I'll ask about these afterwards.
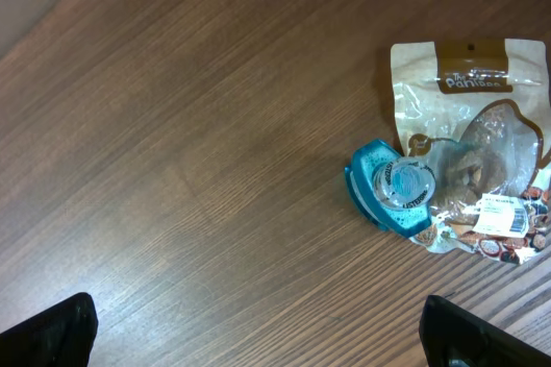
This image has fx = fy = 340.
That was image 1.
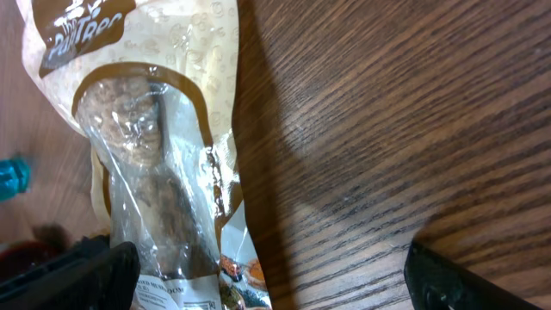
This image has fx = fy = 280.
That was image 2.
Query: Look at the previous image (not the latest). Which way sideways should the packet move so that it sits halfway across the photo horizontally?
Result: left
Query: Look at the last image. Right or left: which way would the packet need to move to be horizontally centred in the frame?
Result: right
